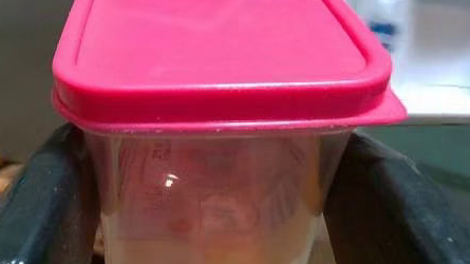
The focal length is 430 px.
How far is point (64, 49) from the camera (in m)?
0.082
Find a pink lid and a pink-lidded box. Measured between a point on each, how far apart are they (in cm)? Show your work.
Pink lid: at (193, 35), depth ≈ 8.9 cm
Pink-lidded box: at (217, 73), depth ≈ 7.4 cm
Difference in the image plane ≈ 0.9 cm
Depth difference = 8.9 - 7.4 = 1.5 cm
Total distance = √(difference in the image plane² + depth difference²) = √(0.9² + 1.5²) = 1.7 cm
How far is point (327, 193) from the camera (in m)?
0.093
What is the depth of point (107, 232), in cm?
10.1
